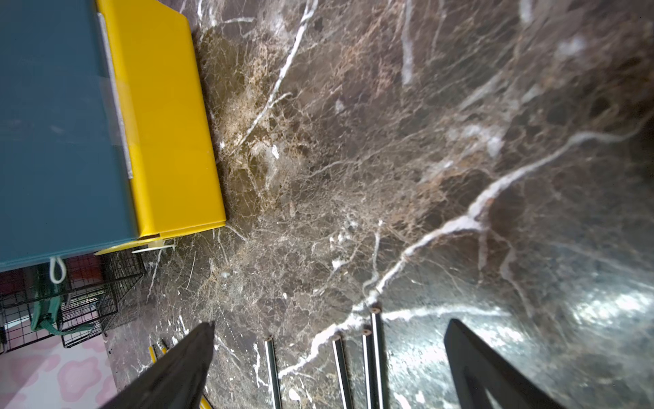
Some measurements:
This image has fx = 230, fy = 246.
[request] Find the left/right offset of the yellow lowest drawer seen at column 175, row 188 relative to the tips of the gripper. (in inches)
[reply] Left 5 in
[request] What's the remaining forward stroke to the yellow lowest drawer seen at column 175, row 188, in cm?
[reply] 12 cm
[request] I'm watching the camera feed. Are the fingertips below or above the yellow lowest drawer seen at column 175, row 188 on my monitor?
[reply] Below
